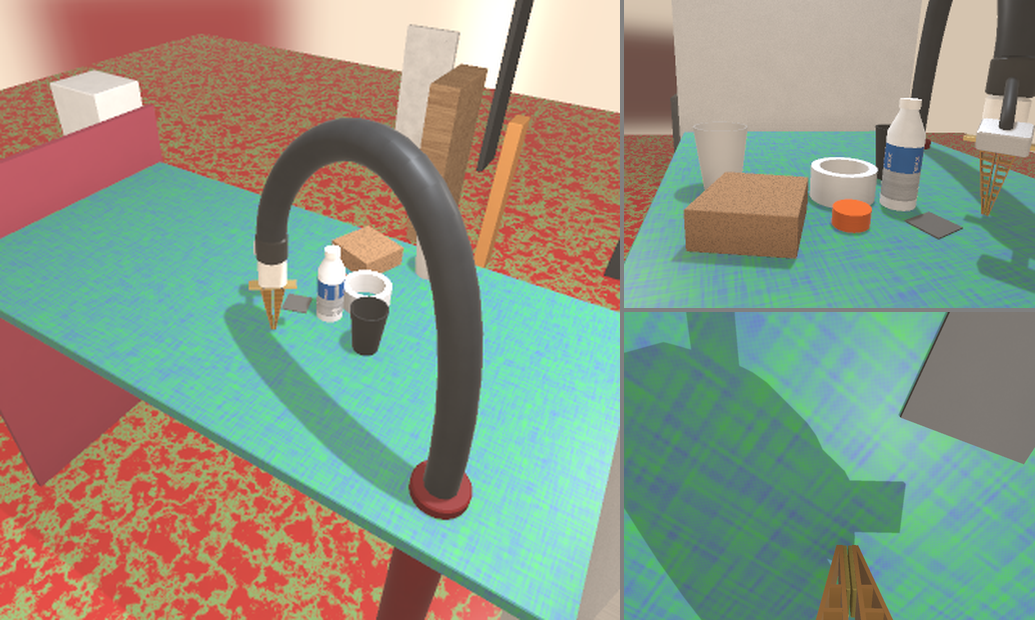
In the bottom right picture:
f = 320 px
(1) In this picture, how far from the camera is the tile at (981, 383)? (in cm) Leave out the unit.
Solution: 11.3
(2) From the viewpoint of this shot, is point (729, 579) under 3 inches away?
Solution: No.
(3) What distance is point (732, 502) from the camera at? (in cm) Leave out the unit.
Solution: 13.4
